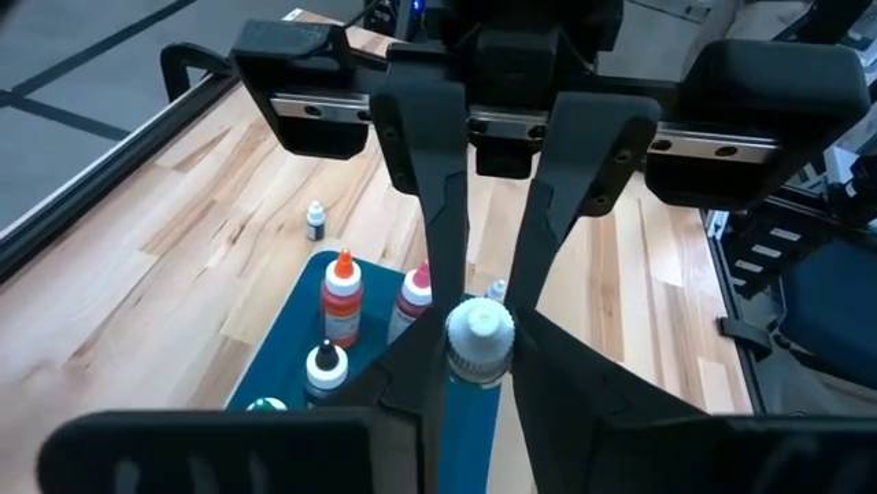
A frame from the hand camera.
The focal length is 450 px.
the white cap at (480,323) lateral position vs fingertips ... left by 0.002 m
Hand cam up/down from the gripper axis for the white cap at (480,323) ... up
